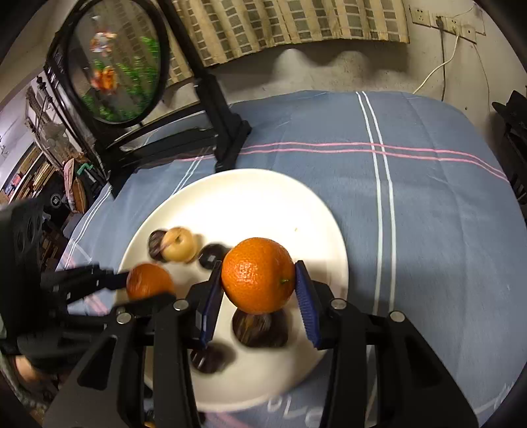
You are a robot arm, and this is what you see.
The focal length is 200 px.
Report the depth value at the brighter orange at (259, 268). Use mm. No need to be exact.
approx. 97mm
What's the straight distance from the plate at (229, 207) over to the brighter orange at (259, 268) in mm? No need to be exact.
approx. 154mm
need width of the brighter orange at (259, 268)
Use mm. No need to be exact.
approx. 40mm
